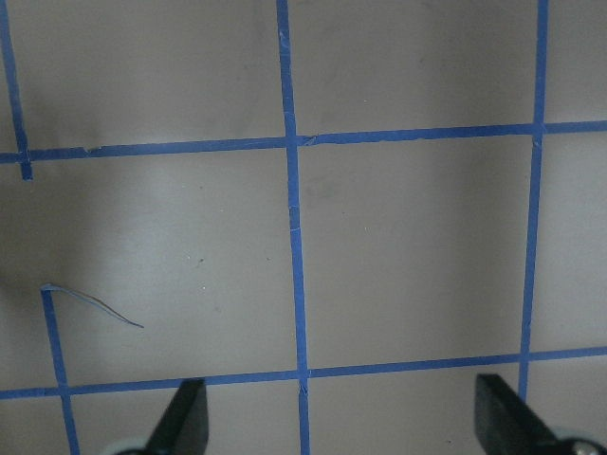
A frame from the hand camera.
- In this picture, how far from the camera is the spot at [493, 90]?
- 0.414 m.
- How far off is the spot at [86, 385] from the spot at [493, 90]?
- 0.500 m.
- Checking: how far is the spot at [210, 207] from my camera right now?
- 0.421 m.
- Length of the straight line joining the spot at [580, 66] and the spot at [203, 322]?
- 0.444 m.
- The spot at [210, 207] is how far from the spot at [95, 114]?
- 0.132 m.
- What distance is the spot at [147, 282] from the camera at?
- 0.432 m.
